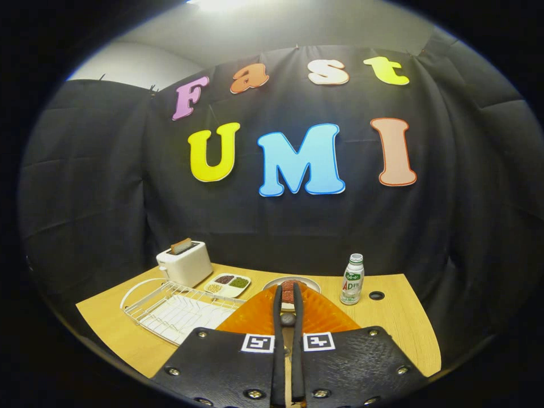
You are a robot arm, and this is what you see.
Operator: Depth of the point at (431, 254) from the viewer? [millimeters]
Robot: 540 mm.
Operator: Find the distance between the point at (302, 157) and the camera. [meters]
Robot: 0.674 m.
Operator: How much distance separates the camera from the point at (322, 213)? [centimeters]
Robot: 66.9 cm.
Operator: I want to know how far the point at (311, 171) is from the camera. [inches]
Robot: 26.2 in.
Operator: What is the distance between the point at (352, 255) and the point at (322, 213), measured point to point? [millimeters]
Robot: 255 mm.
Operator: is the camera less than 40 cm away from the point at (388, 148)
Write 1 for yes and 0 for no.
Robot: 0
